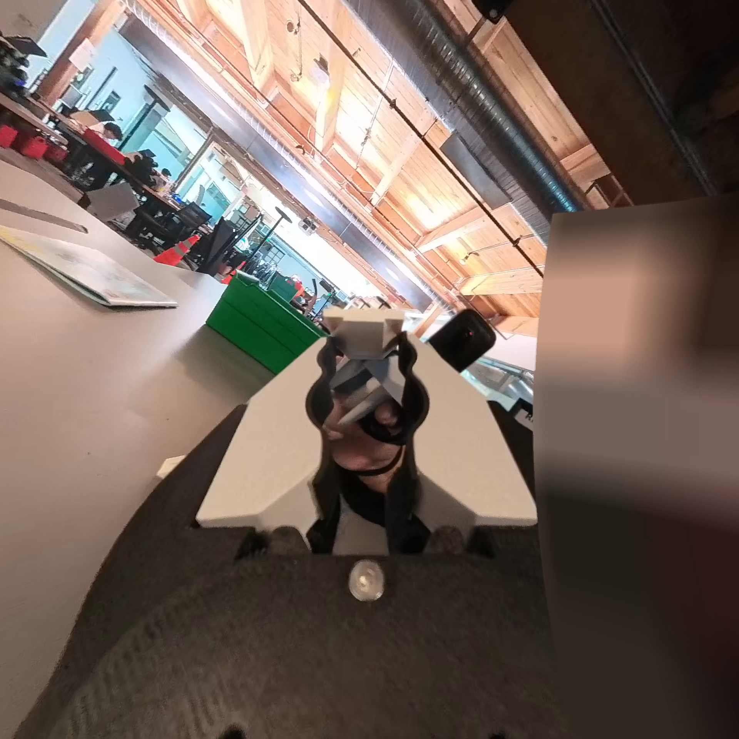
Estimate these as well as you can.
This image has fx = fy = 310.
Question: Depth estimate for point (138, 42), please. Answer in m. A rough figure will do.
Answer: 4.51

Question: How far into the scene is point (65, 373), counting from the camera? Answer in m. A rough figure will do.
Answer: 0.20

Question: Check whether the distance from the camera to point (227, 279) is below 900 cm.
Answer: yep

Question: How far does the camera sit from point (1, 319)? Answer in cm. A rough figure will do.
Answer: 20

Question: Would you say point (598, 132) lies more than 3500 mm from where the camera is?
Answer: nope

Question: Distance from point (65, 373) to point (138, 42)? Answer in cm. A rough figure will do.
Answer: 715

